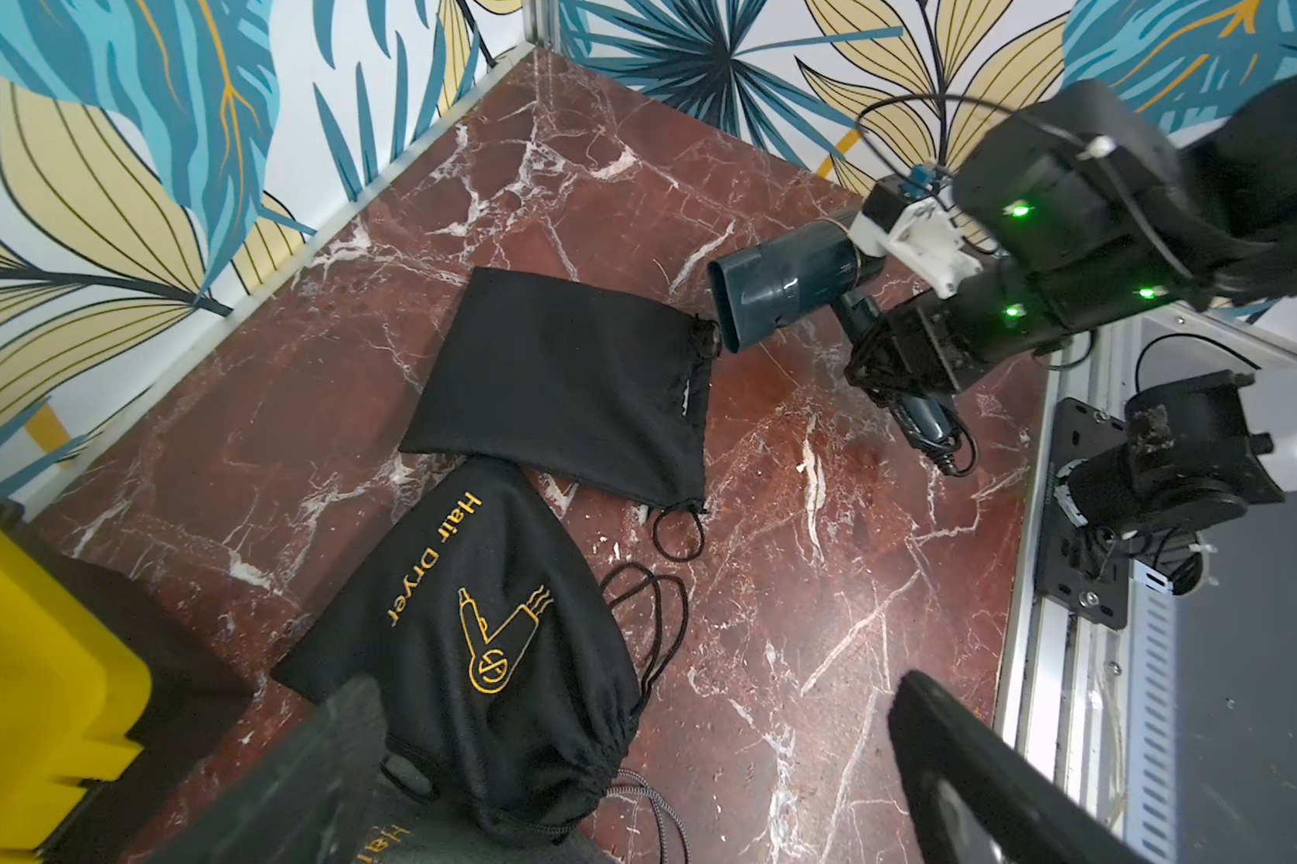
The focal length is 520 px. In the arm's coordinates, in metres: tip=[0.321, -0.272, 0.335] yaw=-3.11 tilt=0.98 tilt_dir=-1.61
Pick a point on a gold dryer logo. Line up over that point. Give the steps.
Gold dryer logo: pixel (495, 651)
Spot straight below the gripper: (593, 706)
Error right in the image ≈ -0.063 m
Error up in the image ≈ 0.029 m
Image right, in the arm's axes = (cos(yaw), sin(yaw)) = (cos(-3.11), sin(-3.11)) = (-1.000, -0.032)
Image up, in the arm's axes = (-sin(yaw), cos(yaw)) = (0.032, -1.000)
Move = error right * image right + error up * image up = -0.063 * (-1.000, -0.032) + 0.029 * (0.032, -1.000) = (0.064, -0.027) m
Goal = tip + move = (0.321, -0.272) + (0.064, -0.027) = (0.385, -0.299) m
Length of the move = sqrt(0.064^2 + (-0.027)^2) = 0.069 m
Already lined up (within 0.02 m)? 0.069 >= 0.02, so no
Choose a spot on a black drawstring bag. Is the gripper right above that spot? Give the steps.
Black drawstring bag: pixel (568, 385)
Spot straight below the gripper: (593, 706)
Error right in the image ≈ -0.029 m
Error up in the image ≈ 0.232 m
Image right, in the arm's axes = (cos(yaw), sin(yaw)) = (cos(-3.11), sin(-3.11)) = (-1.000, -0.032)
Image up, in the arm's axes = (-sin(yaw), cos(yaw)) = (0.032, -1.000)
Move = error right * image right + error up * image up = -0.029 * (-1.000, -0.032) + 0.232 * (0.032, -1.000) = (0.036, -0.231) m
Goal = tip + move = (0.321, -0.272) + (0.036, -0.231) = (0.357, -0.503) m
Length of the move = sqrt(0.036^2 + (-0.231)^2) = 0.234 m
Lined up (within 0.02 m)? 0.234 >= 0.02, so no
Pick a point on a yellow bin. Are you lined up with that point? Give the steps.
Yellow bin: pixel (22, 687)
Spot straight below the gripper: (593, 706)
Error right in the image ≈ -0.235 m
Error up in the image ≈ 0.006 m
Image right, in the arm's axes = (cos(yaw), sin(yaw)) = (cos(-3.11), sin(-3.11)) = (-1.000, -0.032)
Image up, in the arm's axes = (-sin(yaw), cos(yaw)) = (0.032, -1.000)
Move = error right * image right + error up * image up = -0.235 * (-1.000, -0.032) + 0.006 * (0.032, -1.000) = (0.235, 0.002) m
Goal = tip + move = (0.321, -0.272) + (0.235, 0.002) = (0.556, -0.270) m
Length of the move = sqrt(0.235^2 + 0.002^2) = 0.235 m
Lined up (within 0.02 m)? 0.235 >= 0.02, so no
